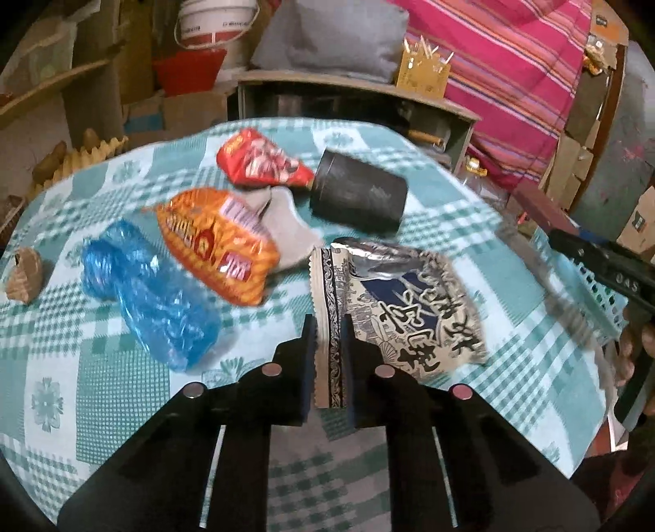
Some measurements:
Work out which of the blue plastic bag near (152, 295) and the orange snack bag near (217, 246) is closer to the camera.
The blue plastic bag.
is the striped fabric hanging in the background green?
no, the striped fabric in the background is mostly pink.
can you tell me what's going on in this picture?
a black two-jawed gripper is reaching over a cloth-covered table with snack wrappers, a crumpled blue plastic bag, a dark cylinder and a brown wad on it, with cluttered shelves behind.
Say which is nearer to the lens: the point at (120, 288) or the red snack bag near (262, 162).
The point at (120, 288).
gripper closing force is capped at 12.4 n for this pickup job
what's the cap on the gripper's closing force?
the closing force is capped at 12.4 n.
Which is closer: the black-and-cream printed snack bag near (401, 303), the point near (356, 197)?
The black-and-cream printed snack bag.
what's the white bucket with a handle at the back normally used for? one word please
carrying
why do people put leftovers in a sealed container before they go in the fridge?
it keeps the food from drying out and stops smells from spreading.
